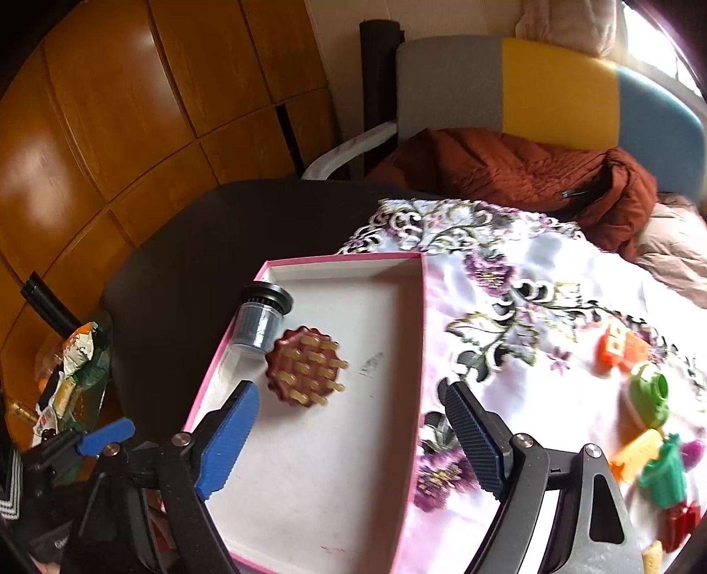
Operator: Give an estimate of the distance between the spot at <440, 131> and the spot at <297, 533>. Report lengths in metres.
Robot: 0.877 metres
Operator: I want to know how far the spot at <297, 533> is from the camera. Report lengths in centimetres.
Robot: 14.7 centimetres
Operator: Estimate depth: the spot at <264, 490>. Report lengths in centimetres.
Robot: 17.4 centimetres
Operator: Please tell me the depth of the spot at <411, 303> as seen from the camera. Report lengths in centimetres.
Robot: 26.0 centimetres
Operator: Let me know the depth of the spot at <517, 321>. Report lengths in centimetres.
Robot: 23.0 centimetres
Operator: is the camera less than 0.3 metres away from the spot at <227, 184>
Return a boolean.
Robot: false
